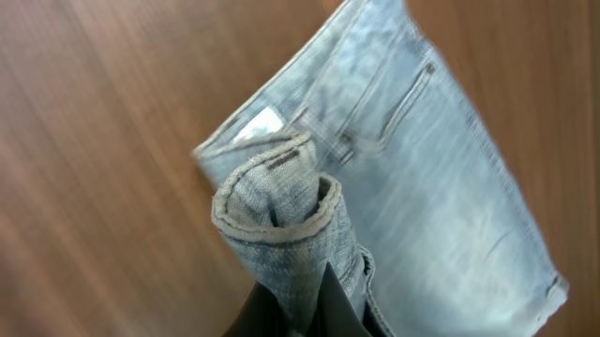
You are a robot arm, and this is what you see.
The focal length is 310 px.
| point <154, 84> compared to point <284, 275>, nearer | Point <284, 275>. |
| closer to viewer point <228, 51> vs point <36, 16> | Point <36, 16>. |
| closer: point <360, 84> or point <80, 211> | Point <80, 211>. |
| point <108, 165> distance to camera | 6.8 inches. |
